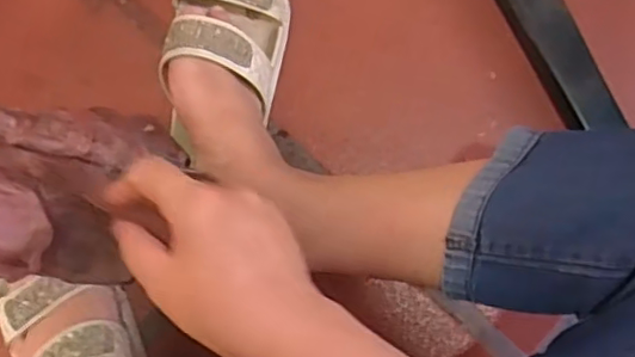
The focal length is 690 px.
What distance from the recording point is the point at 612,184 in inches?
14.56

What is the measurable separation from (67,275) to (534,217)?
27.1 centimetres

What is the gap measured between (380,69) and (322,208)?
0.567ft

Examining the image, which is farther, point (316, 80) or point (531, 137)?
point (316, 80)

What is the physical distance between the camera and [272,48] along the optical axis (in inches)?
21.68

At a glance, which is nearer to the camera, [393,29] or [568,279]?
[568,279]

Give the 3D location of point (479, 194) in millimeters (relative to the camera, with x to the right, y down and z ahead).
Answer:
(97, 9, 407)

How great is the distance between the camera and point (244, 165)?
0.47 m

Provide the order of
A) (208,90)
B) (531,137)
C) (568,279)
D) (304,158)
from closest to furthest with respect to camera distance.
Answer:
(568,279) < (531,137) < (208,90) < (304,158)

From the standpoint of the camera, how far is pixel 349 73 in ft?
1.88

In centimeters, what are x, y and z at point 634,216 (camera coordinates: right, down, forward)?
(16.5, 2.0, 35.2)

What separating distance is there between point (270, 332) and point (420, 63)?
32.9cm

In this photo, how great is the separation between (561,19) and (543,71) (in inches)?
1.66

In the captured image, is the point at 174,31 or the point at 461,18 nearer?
the point at 174,31

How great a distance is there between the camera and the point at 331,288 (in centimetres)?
55.3

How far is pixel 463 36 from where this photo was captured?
571mm

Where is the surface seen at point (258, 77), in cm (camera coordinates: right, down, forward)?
(-4.4, -7.6, 51.5)

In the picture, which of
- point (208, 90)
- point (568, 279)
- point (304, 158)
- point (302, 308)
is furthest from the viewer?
point (304, 158)

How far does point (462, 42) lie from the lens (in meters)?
0.57

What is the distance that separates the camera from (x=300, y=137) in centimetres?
57.0

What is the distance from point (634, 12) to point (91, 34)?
463mm

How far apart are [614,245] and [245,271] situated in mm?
192

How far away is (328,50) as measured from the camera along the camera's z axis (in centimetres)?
57.4
